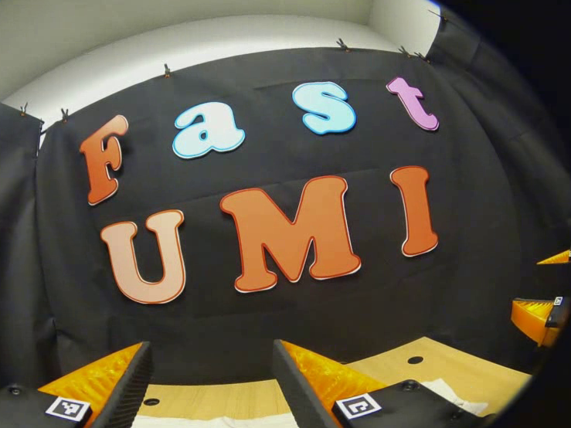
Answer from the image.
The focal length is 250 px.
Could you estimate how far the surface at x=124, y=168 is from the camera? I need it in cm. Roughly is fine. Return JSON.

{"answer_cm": 69}

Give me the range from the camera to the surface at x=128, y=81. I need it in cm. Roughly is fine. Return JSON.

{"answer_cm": 78}

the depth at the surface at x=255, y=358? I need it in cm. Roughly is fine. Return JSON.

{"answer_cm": 66}

